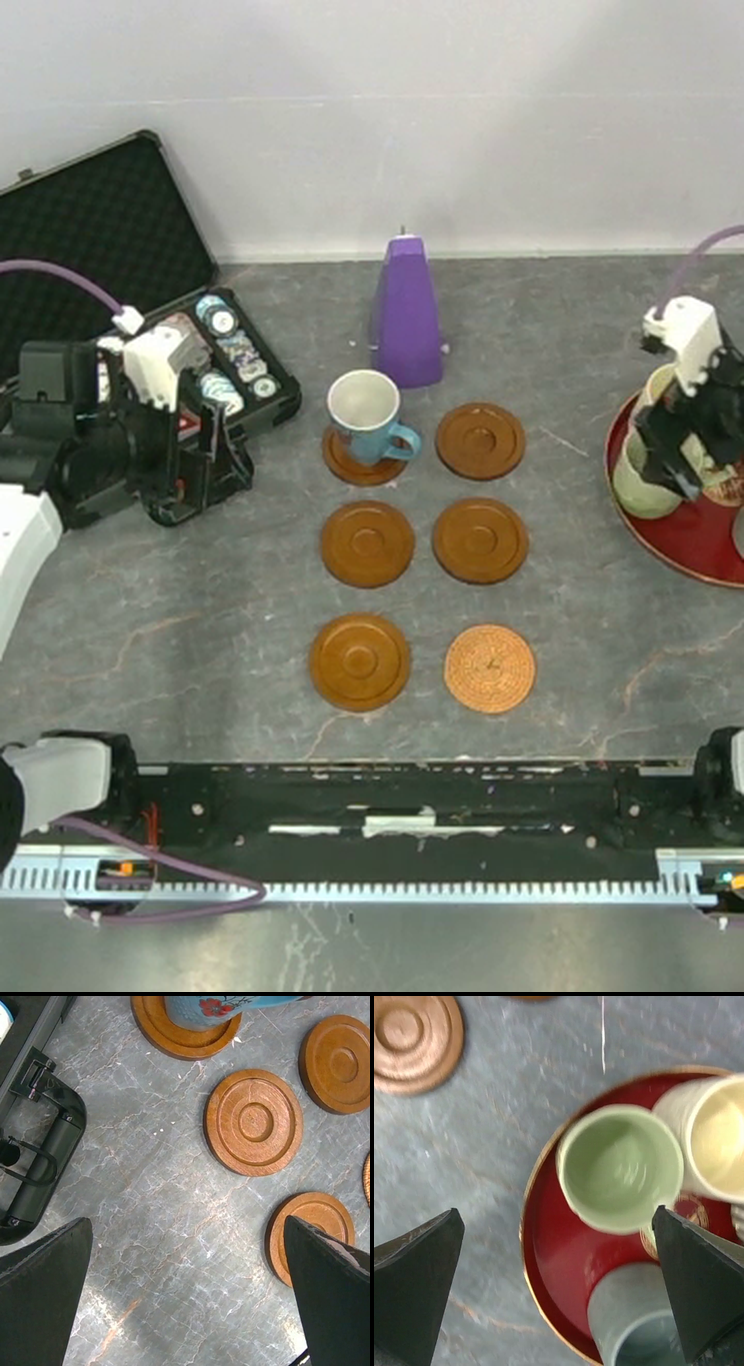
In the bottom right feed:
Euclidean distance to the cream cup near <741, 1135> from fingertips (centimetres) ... 24.8
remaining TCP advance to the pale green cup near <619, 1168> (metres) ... 0.129
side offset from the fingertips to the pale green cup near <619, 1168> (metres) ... right by 0.057
